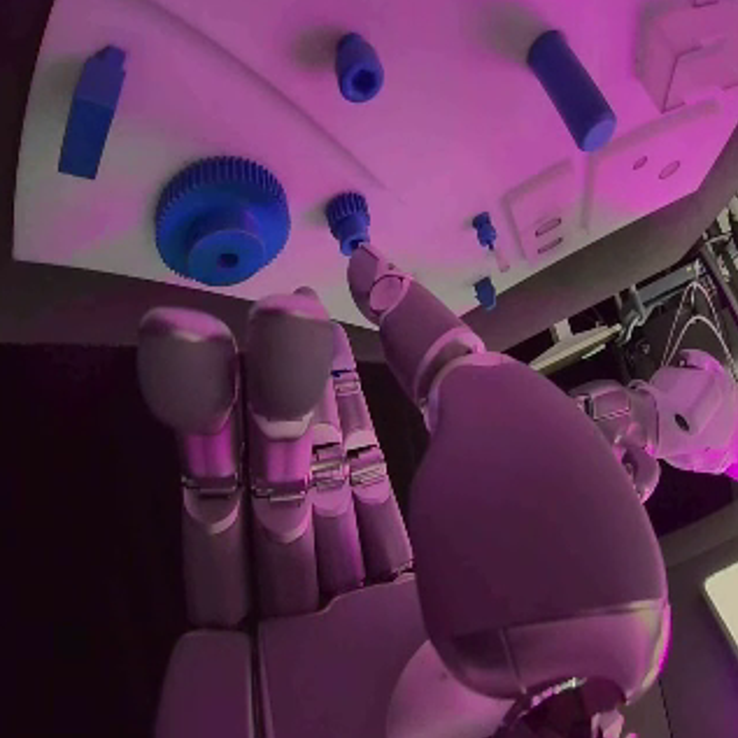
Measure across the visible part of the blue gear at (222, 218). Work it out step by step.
Actual span ≈ 4.4 cm
Edges: (222, 157), (222, 285)
Apparent span = 285 - 157 = 128 px
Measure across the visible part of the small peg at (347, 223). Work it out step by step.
Actual span ≈ 2.0 cm
Edges: (330, 232), (368, 213)
Apparent span = √((368 - 330)² + (232 - 213)²) = 42 px
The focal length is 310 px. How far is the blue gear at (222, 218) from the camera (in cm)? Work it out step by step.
Depth = focal length · actual span / apparent span = 310 · 4.4 / 128 = 10.7 cm
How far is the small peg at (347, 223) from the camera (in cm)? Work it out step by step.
Depth = focal length · actual span / apparent span = 310 · 2.0 / 42 = 14.8 cm
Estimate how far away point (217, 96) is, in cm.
7.2
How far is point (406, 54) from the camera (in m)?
0.076
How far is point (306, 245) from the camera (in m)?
0.163
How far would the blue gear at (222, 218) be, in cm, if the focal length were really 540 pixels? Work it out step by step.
Depth = focal length · actual span / apparent span = 540 · 4.4 / 128 = 18.6 cm
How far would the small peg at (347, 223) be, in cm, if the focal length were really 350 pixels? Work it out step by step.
Depth = focal length · actual span / apparent span = 350 · 2.0 / 42 = 16.7 cm
